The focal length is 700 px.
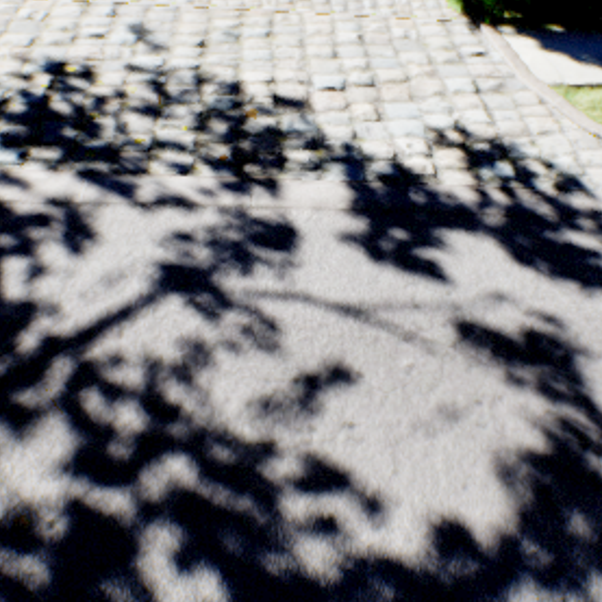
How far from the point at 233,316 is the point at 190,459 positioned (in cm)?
105

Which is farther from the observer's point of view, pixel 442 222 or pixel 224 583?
pixel 442 222

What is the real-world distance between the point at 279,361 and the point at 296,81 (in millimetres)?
3398

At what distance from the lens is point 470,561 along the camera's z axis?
154 inches

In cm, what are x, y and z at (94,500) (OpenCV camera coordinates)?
(-109, 102, 397)

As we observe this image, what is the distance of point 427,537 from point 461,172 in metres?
3.26

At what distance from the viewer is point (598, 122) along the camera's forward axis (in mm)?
6664

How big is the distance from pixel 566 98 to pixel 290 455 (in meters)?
4.91

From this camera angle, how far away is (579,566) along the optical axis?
3933 mm

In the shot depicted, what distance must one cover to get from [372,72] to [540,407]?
4034mm

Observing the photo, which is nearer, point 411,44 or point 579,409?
point 579,409

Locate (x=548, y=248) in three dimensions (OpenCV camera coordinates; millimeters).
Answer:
(1986, -439, 5514)

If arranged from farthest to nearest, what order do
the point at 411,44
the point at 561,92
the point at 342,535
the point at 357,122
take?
1. the point at 411,44
2. the point at 561,92
3. the point at 357,122
4. the point at 342,535

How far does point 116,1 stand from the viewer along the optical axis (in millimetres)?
7792

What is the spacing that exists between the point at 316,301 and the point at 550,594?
87.1 inches

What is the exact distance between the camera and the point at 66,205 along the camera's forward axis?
543 cm

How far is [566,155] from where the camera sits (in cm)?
635

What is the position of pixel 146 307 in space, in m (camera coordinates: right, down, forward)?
(-1.04, 0.01, 4.84)

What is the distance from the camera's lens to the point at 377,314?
4.94 metres

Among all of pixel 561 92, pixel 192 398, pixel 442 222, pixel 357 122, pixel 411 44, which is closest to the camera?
pixel 192 398

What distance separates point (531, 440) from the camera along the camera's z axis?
4.39 metres

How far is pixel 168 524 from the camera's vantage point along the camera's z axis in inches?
154

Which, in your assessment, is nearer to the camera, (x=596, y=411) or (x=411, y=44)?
(x=596, y=411)
